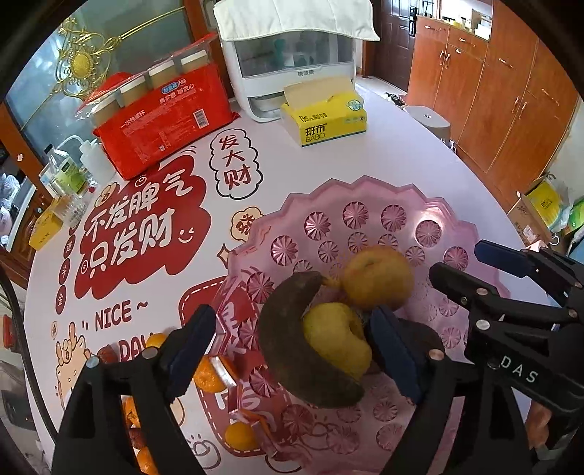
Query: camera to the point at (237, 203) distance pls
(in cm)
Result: 31.1 centimetres
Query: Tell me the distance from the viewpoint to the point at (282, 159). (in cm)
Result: 34.9 centimetres
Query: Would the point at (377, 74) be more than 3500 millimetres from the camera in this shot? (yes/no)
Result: no
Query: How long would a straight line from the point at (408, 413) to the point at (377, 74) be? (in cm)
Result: 337.8 centimetres
